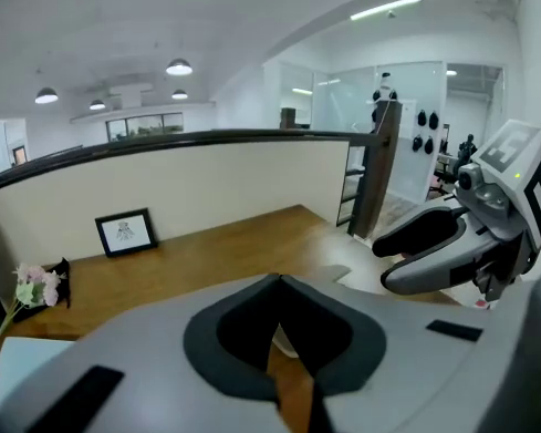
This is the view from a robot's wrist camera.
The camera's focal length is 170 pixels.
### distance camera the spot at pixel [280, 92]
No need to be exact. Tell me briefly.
Roughly 272 cm from the viewpoint.

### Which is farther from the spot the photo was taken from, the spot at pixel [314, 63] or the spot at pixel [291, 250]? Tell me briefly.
The spot at pixel [314, 63], I'd say.

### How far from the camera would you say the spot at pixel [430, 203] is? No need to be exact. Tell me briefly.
About 15 cm from the camera.

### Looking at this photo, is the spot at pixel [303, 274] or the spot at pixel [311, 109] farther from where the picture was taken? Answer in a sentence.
The spot at pixel [311, 109], it's more distant.

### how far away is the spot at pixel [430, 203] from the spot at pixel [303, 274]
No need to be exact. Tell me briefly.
Best guess: 29 cm.

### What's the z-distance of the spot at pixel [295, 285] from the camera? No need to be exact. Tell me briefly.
About 10 cm.

